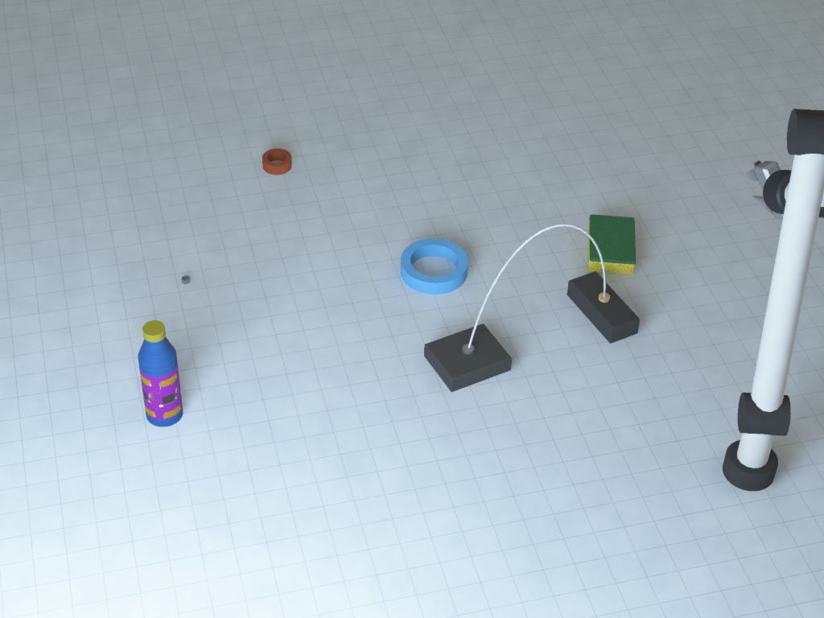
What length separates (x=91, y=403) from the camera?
85.31 inches

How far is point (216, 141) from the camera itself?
2.632m

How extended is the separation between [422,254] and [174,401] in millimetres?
511

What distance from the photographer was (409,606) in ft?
6.306

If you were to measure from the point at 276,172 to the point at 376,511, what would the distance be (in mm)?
754

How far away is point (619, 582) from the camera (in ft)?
6.421

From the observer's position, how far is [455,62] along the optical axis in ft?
9.285

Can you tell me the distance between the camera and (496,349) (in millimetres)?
2228

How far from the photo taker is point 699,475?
2.096m

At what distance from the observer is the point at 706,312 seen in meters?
2.340

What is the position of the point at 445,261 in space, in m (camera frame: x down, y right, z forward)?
(-0.077, 0.054, 2.414)

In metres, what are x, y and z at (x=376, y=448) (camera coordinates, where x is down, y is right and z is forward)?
(0.196, -0.050, 2.117)

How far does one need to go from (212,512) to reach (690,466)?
666 mm

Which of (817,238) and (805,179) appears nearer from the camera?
(805,179)

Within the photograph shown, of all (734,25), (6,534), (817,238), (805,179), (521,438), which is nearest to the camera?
(805,179)

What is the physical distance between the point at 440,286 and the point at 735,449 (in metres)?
0.532

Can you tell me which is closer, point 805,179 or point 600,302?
point 805,179

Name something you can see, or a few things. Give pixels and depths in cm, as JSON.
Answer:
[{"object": "sponge", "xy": [611, 244], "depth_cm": 240.9}, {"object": "bottle", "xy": [159, 376], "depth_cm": 206.8}]
